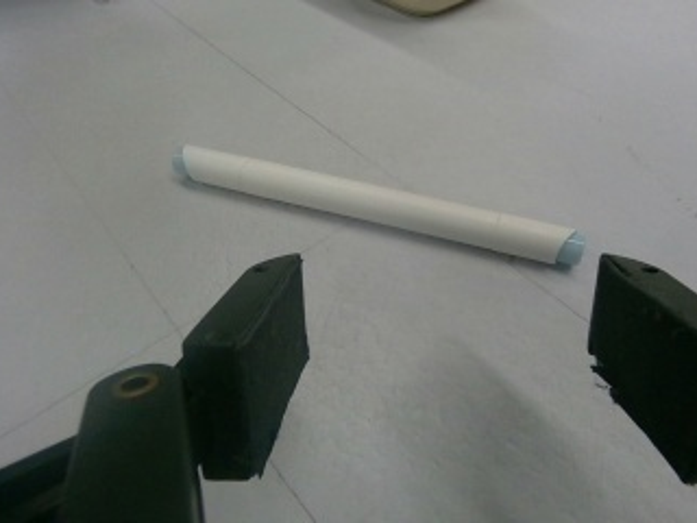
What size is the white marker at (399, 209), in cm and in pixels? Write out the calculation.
True span ~ 14.6 cm
Endpoints: (174, 157), (582, 252)
Span in the image = sqrt((582 - 174)**2 + (252 - 157)**2) = 419 px
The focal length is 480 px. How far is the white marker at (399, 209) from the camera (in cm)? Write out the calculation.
Distance from the camera = focal length * true span / span in the image = 480 * 14.6 / 419 = 16.7 cm
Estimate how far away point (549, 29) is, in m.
0.268
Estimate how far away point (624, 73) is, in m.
0.239
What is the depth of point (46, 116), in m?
0.203
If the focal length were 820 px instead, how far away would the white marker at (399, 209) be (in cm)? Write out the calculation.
Distance from the camera = focal length * true span / span in the image = 820 * 14.6 / 419 = 28.6 cm
